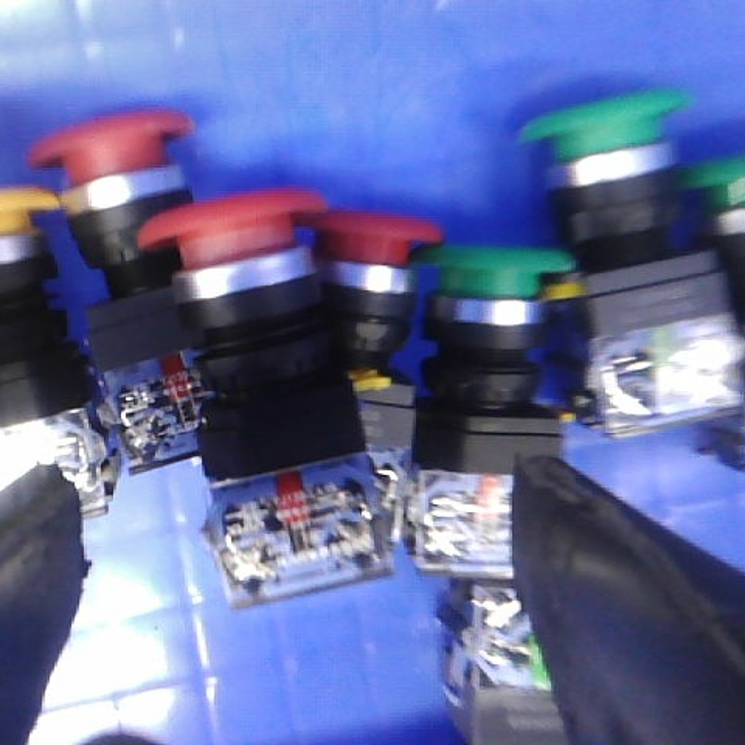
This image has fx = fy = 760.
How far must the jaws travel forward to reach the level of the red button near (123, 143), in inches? 2.2in
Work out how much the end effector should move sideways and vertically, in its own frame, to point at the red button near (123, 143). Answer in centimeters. left 3.2cm, then up 5.5cm
